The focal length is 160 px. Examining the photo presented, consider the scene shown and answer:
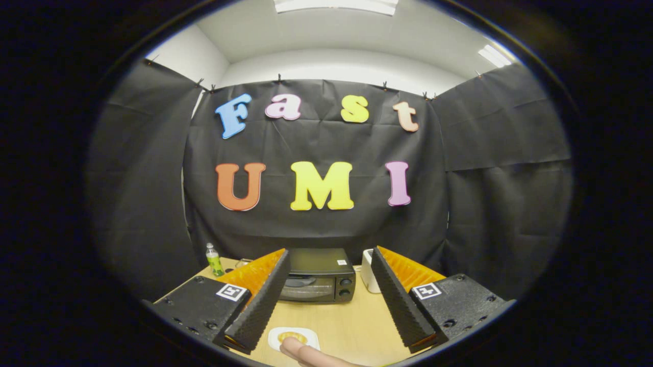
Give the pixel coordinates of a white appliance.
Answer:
[369,270]

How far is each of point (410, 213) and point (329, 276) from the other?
28.08 inches

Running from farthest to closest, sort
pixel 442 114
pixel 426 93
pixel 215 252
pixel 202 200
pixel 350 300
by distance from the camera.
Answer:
1. pixel 426 93
2. pixel 442 114
3. pixel 202 200
4. pixel 215 252
5. pixel 350 300

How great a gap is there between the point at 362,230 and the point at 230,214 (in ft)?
2.476

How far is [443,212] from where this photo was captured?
3.034 feet

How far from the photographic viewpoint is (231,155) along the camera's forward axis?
0.839 meters

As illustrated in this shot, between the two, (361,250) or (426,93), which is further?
(426,93)

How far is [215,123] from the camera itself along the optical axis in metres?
0.824

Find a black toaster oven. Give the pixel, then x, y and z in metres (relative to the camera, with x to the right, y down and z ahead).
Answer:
[319, 276], at (-0.037, 0.321, 0.432)

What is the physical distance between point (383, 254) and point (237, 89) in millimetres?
1382

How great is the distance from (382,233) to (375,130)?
28.99 inches

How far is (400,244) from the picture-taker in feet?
2.965

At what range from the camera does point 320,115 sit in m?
0.951

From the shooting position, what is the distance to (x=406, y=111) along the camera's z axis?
3.266 ft

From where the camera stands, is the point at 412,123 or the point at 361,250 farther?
the point at 412,123

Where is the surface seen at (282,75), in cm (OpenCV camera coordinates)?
(-38.1, -100.3, 95.8)

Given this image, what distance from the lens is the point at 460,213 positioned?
82.1 cm

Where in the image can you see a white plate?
(310, 334)

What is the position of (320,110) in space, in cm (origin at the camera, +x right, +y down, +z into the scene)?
(-6.8, -55.4, 95.3)

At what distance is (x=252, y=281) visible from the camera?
8.1cm

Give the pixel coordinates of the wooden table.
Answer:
(352, 323)
